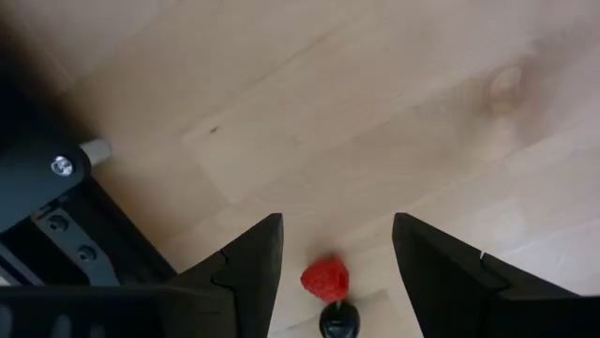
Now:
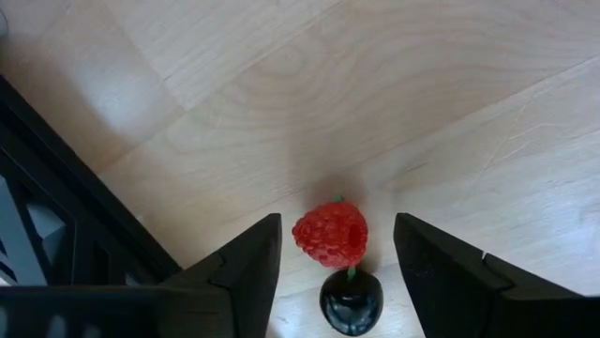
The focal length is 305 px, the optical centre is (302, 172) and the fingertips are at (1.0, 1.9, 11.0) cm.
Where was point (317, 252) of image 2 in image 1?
[317, 292]
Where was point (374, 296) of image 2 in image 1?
[354, 319]
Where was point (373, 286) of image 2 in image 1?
[353, 313]
